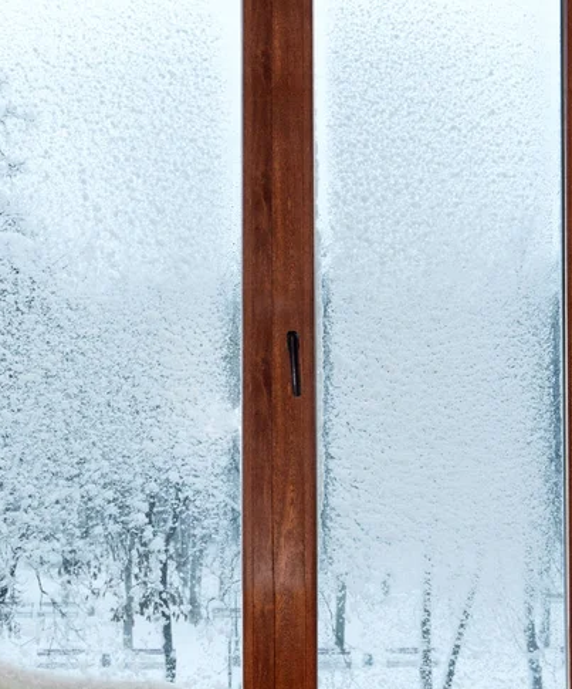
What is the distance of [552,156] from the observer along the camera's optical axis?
6.74ft

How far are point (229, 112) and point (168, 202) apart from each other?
194 mm

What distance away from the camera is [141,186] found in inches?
79.6

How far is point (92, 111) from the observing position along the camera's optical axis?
2029mm

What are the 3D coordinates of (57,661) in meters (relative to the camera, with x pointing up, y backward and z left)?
(-0.56, -1.98, 0.40)

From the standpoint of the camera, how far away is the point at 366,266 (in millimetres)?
2019

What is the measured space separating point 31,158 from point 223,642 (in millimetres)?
925

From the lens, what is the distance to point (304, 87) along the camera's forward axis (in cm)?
202

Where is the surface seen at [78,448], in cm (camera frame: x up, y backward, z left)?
(-18, -199, 37)

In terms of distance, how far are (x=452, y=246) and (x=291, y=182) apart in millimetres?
307

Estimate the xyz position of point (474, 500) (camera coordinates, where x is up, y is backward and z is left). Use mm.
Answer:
(-277, -2007, -335)

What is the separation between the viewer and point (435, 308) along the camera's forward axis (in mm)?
2017

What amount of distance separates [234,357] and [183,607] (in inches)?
17.8

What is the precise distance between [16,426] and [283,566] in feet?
1.74

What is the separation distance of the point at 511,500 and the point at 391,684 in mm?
388

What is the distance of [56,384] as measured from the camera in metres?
2.00

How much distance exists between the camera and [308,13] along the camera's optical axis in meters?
2.03

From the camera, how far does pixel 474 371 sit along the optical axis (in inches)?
79.4
